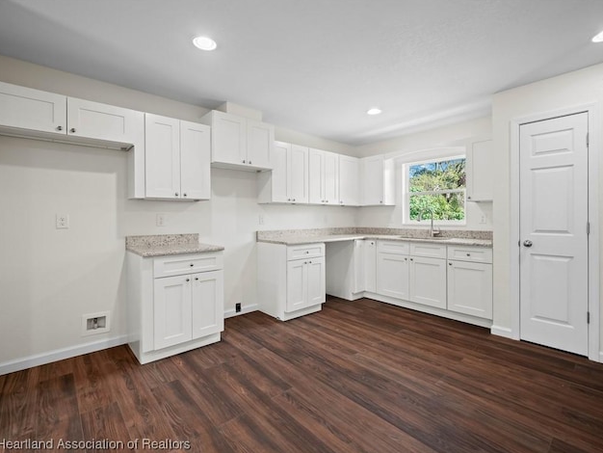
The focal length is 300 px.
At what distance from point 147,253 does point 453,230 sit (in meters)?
3.67

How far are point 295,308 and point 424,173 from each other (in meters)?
2.77

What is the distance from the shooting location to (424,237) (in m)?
4.29

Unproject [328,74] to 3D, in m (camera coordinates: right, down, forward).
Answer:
(0.24, -1.34, 2.66)

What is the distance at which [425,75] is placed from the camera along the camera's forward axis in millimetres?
2674

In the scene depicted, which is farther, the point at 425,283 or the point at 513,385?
the point at 425,283

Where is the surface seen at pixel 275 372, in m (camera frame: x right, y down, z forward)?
(-0.20, 1.13, 2.32)

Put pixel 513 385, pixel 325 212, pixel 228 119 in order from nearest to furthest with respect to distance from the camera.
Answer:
pixel 513 385 < pixel 228 119 < pixel 325 212

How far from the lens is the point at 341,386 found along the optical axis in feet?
6.96

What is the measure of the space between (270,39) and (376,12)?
74 centimetres

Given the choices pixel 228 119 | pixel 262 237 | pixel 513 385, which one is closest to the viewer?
pixel 513 385

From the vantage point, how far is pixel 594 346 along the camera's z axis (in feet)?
8.21

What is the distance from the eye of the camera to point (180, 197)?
2884 mm

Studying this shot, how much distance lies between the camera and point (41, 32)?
202cm

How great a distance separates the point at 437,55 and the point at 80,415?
3.48 metres

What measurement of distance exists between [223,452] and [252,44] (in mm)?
2555

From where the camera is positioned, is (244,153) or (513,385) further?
(244,153)

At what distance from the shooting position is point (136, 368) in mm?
2394

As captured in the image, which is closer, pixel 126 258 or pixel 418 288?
pixel 126 258

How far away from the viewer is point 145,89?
2904 mm

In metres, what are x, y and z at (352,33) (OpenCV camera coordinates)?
(0.35, -1.32, 2.06)

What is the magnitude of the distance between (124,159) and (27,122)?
751 millimetres

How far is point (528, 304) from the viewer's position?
2850mm
